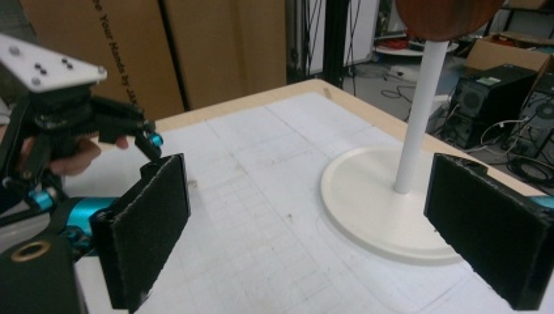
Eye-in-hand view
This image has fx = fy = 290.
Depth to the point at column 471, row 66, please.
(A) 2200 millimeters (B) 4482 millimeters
A
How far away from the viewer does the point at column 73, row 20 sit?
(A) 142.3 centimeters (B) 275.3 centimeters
A
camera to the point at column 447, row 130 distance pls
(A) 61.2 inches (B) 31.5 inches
A
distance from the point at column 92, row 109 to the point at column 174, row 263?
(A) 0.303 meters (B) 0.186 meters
B
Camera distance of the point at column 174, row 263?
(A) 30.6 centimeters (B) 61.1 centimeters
A
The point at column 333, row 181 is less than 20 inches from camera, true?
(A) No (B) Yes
B
